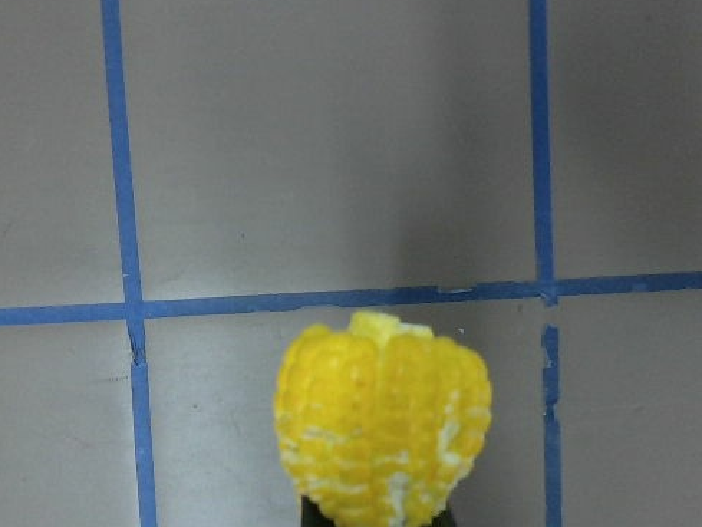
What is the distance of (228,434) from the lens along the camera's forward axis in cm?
41.0

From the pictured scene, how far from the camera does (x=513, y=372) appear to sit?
41.6 cm

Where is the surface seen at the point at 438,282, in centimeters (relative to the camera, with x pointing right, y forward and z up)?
(5.4, 41.2, -1.2)

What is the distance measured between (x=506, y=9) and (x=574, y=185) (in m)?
0.11

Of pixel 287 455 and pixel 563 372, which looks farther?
pixel 563 372

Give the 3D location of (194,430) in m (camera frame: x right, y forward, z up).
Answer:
(-0.098, 0.408, -0.104)

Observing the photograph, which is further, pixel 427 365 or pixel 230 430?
pixel 230 430

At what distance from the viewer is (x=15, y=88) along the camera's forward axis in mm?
393

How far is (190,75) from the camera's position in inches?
15.70

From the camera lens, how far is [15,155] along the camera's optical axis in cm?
39.4

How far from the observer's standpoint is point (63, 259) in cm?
39.8

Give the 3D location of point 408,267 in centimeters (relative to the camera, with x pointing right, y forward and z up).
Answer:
(3.5, 41.0, -0.3)

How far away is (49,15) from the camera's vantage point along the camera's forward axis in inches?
15.41

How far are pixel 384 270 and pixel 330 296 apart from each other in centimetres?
3.6

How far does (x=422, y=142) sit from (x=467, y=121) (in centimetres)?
3.0

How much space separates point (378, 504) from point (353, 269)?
0.908 ft

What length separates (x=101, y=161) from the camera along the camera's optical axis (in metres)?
0.40

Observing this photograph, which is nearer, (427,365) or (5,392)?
(427,365)

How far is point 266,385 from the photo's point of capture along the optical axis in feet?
1.34

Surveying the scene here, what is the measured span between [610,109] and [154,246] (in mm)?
290

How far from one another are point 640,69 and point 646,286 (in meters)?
0.13
